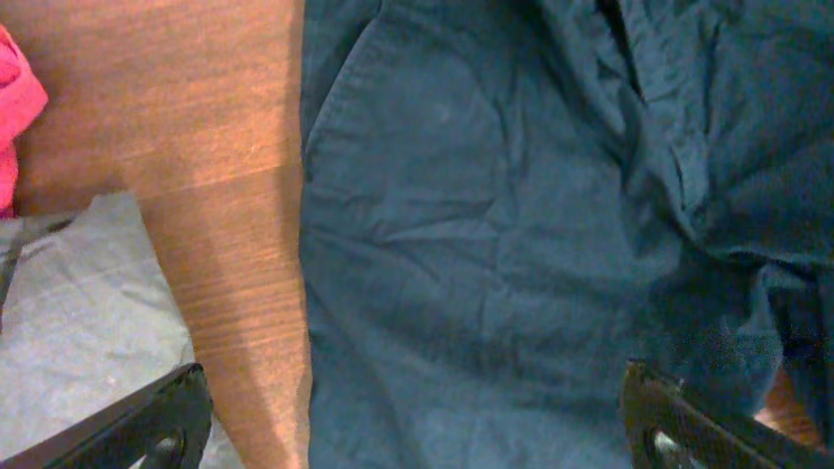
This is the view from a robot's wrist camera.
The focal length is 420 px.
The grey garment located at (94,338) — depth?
Depth: 21.9 cm.
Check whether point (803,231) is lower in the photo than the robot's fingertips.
No.
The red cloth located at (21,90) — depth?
Depth: 23.7 cm.
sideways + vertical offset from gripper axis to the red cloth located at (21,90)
It's 22.4 cm left and 4.2 cm up.
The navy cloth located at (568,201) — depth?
Depth: 27.2 cm.
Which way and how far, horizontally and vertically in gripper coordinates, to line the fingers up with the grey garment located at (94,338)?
It's 16.9 cm left and 7.3 cm down.
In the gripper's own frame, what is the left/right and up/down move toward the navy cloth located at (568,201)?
Move 9.8 cm right and 2.7 cm down.
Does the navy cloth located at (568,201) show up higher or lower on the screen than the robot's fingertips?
In the shot, the navy cloth located at (568,201) appears higher than the robot's fingertips.
